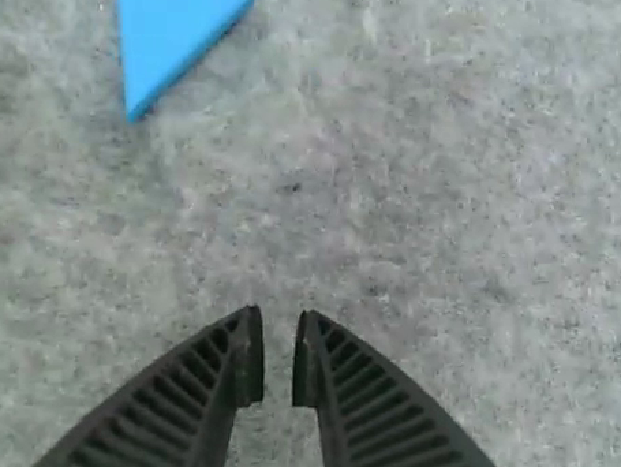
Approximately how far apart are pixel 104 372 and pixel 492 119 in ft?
0.429

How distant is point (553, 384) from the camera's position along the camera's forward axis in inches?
7.14

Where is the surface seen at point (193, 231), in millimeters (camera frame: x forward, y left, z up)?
(156, 30, 1)

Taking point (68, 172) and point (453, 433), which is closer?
point (453, 433)

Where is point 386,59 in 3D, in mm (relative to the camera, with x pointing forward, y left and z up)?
(180, -22, 51)

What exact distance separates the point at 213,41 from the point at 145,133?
0.101ft

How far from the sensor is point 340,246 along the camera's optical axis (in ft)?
0.551

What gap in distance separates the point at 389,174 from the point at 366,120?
0.016m

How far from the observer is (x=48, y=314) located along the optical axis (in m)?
0.143

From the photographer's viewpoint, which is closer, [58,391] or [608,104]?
[58,391]

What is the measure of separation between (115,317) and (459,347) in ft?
0.304

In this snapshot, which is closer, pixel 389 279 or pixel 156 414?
pixel 156 414

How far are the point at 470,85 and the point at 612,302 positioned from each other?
7.9cm

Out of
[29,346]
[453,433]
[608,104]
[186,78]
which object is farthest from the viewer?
[608,104]

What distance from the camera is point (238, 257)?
0.521ft

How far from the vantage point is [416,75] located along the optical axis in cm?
18.3

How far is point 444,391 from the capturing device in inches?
6.74

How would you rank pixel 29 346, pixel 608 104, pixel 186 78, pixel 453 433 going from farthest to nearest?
pixel 608 104
pixel 186 78
pixel 29 346
pixel 453 433

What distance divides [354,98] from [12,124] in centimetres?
8.9

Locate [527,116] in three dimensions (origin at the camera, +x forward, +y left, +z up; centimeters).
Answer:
(19.3, -6.7, 3.6)

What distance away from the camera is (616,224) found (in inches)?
7.76

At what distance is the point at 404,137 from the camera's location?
17.9cm

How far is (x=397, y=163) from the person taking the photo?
0.581ft
